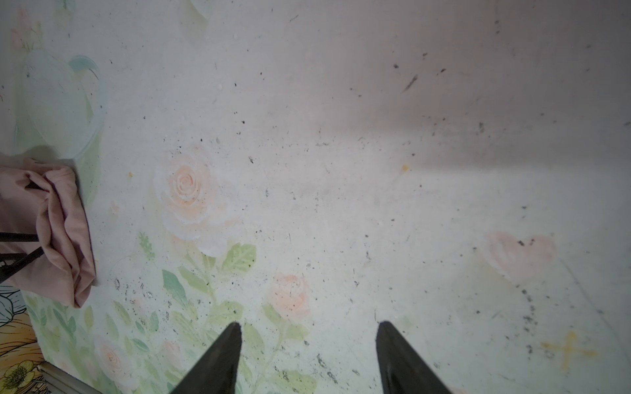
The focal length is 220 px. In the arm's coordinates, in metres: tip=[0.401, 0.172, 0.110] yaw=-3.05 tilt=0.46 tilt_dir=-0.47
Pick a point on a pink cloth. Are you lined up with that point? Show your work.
Pink cloth: at (47, 211)
Spot straight below the gripper: (352, 248)
Gap right in the image: about -0.432 m
Gap up in the image: about -0.002 m
Image right, in the arm's axes = (cos(yaw), sin(yaw)) = (cos(-3.05), sin(-3.05)) = (-0.996, -0.091)
Image up, in the arm's axes = (-sin(yaw), cos(yaw)) = (0.091, -0.996)
Move = gap right * image right + gap up * image up = -0.432 * (-0.996, -0.091) + (-0.002) * (0.091, -0.996) = (0.430, 0.041) m
Target = tip + move = (0.401, 0.172) + (0.430, 0.041) = (0.831, 0.213) m
Distance to move = sqrt(0.430^2 + 0.041^2) = 0.432 m
Lined up (within 0.02 m)? 0.432 >= 0.02, so no
